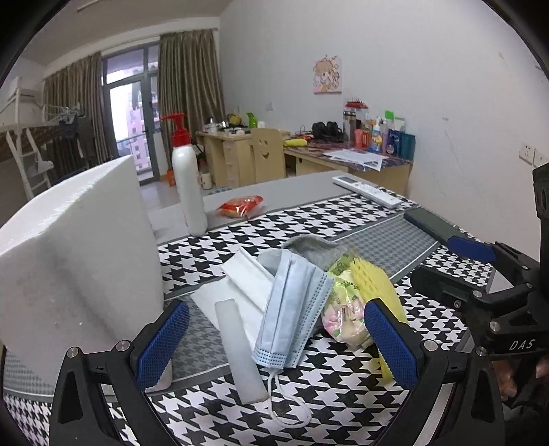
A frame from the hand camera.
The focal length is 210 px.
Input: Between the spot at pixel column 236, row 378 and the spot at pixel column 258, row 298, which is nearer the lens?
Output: spot at pixel column 236, row 378
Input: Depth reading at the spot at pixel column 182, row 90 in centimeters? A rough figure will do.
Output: 256
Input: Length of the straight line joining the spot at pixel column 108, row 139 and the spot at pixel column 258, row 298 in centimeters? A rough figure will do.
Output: 381
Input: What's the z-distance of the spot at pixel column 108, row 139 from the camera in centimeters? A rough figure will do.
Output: 233
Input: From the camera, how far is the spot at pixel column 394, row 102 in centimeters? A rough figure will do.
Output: 85
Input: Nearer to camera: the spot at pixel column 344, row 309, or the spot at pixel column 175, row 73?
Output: spot at pixel column 344, row 309
